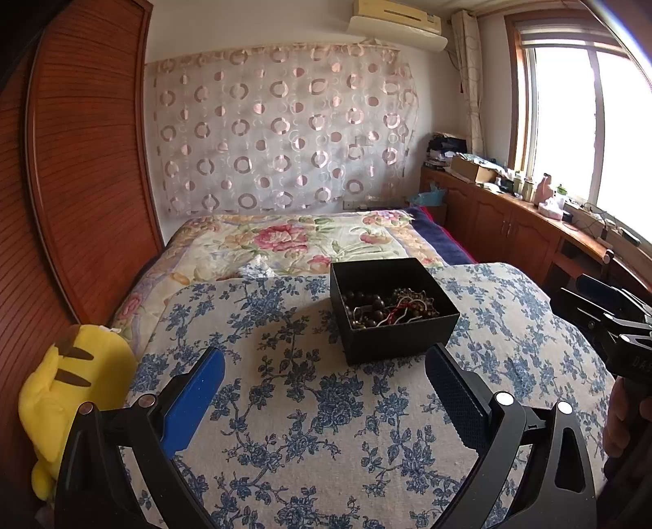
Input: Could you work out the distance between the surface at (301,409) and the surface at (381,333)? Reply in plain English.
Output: The Euclidean distance from the surface at (301,409) to the surface at (381,333) measures 109 millimeters.
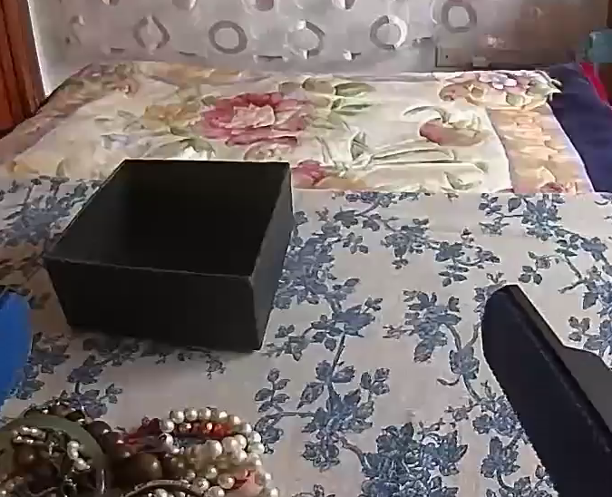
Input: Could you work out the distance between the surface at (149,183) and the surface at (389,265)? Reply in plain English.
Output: The Euclidean distance from the surface at (149,183) to the surface at (389,265) measures 185 millimeters.
